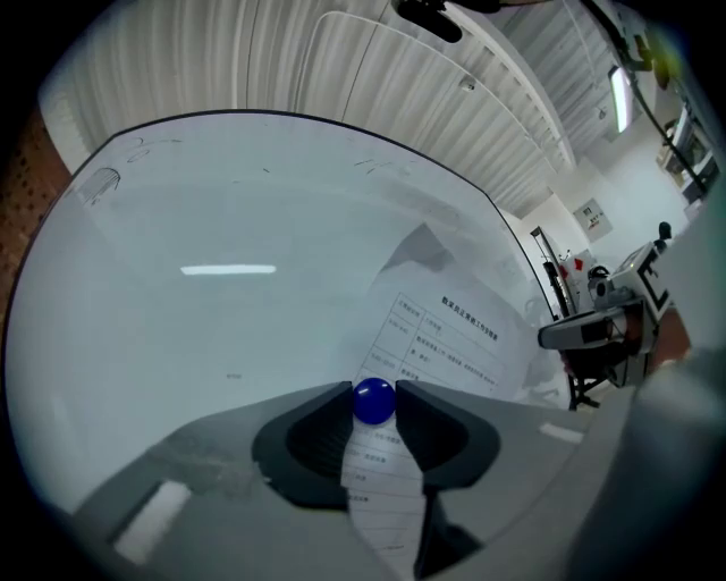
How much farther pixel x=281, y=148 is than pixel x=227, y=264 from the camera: 69 mm.
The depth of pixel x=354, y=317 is 125 mm.
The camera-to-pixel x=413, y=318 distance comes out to 148 mm.
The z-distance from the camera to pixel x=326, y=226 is 147 mm.
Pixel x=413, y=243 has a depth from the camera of 191 mm.
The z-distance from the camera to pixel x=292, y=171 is 158 mm.
